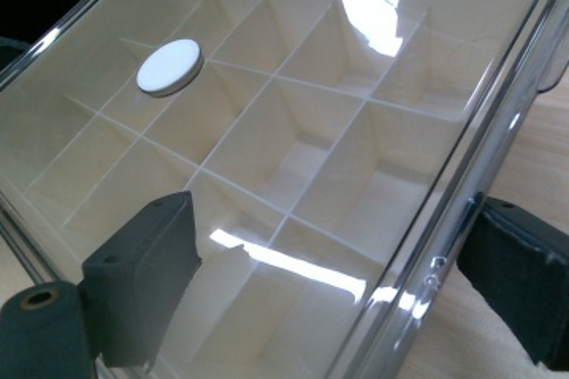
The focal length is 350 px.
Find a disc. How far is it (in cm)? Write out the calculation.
Pixel: (170, 67)
Opposite edges: (146, 93), (195, 43)
Span in the image = sqrt((195 - 146)**2 + (93 - 43)**2) = 70 px
Real span ~ 3.3 cm
Depth = focal length * real span / span in the image = 350 * 3.3 / 70 = 16.5 cm
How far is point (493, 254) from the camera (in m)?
0.079
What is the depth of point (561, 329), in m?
0.063
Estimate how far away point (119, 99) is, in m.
0.235
